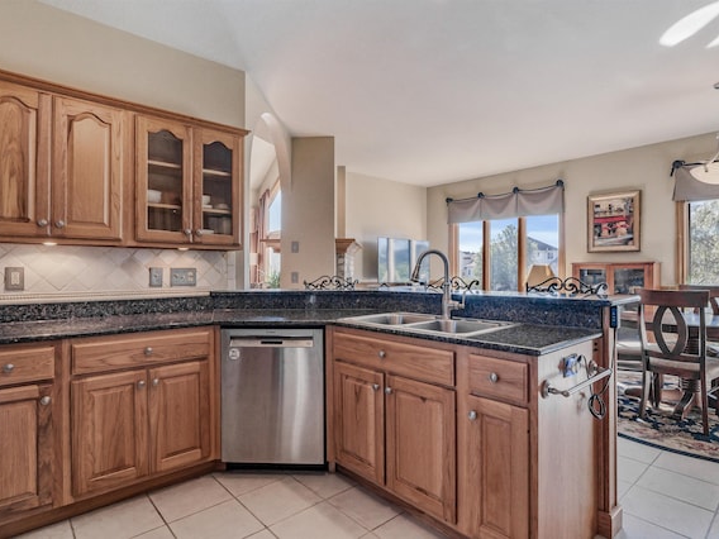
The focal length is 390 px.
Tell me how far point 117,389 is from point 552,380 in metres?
1.98

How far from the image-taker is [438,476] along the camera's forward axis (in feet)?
5.58

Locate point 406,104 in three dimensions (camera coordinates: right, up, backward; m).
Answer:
(0.44, 1.54, -3.64)

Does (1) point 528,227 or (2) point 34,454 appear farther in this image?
(1) point 528,227

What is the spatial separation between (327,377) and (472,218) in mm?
5036

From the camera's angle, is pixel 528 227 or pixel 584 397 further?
pixel 528 227

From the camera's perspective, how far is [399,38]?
103 inches

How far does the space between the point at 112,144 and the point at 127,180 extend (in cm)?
20

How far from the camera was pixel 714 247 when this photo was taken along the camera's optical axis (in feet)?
14.5

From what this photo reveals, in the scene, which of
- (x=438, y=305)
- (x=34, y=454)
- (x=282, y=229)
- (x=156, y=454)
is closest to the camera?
(x=34, y=454)

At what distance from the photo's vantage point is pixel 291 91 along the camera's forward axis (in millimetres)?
3408

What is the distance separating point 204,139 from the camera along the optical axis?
252 cm

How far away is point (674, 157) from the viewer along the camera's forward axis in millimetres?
4677

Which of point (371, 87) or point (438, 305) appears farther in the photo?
point (371, 87)

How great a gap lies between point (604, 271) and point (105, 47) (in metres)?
5.71

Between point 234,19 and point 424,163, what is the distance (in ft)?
11.8

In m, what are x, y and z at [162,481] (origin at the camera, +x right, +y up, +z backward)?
(-1.07, -1.15, -2.11)

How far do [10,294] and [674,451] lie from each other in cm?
408

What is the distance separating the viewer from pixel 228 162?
104 inches

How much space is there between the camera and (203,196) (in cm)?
254

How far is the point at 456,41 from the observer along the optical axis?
8.67 ft

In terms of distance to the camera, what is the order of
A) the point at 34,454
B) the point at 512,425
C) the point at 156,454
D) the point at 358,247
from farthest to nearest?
1. the point at 358,247
2. the point at 156,454
3. the point at 34,454
4. the point at 512,425

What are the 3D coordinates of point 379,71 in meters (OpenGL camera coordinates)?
(0.15, 1.55, -3.06)
